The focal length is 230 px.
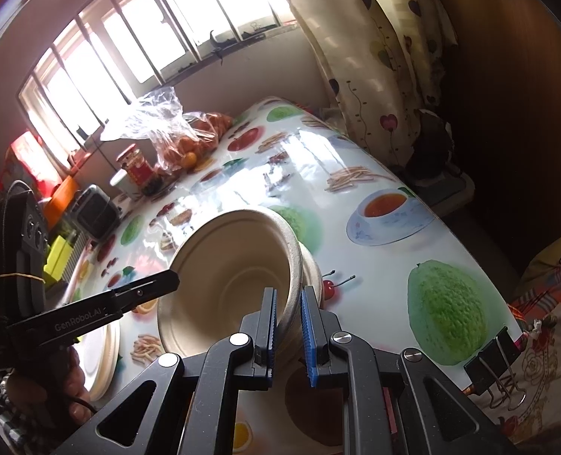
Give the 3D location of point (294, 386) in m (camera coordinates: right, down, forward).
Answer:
(0.011, 0.125, 0.150)

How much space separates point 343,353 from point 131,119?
668 millimetres

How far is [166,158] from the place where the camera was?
50.0 centimetres

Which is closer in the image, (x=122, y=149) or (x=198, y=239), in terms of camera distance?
(x=198, y=239)

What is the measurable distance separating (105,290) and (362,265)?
456 millimetres

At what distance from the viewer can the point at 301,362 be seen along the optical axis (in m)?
0.163

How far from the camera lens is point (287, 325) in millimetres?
111

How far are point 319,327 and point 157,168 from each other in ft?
1.971

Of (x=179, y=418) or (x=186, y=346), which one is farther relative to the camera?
(x=186, y=346)

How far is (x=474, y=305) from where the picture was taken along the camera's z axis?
0.419 feet

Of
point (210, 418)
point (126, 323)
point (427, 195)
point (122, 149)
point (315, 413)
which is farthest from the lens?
point (122, 149)

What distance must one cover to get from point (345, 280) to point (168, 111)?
23.29 inches

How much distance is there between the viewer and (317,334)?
8.0cm

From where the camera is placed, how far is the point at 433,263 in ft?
0.539

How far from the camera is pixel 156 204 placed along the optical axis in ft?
1.535

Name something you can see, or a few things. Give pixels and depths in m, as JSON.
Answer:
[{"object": "bowl", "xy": [232, 272], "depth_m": 0.196}]

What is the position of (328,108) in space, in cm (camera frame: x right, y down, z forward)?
(16.4, -41.1, 70.6)

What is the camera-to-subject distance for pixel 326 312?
0.314 ft
